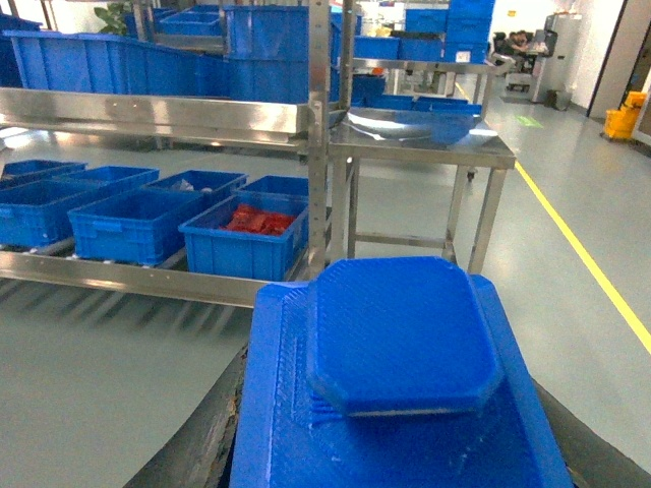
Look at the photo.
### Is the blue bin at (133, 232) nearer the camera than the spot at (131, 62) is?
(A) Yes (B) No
B

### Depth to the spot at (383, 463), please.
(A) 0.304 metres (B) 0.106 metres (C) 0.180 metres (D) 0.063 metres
D

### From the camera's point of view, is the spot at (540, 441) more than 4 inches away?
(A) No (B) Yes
A

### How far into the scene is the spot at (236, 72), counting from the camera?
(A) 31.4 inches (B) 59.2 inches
B

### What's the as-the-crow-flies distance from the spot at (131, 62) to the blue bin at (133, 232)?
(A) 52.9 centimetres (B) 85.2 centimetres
A

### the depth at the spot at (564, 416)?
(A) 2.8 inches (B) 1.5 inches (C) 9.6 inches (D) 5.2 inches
A

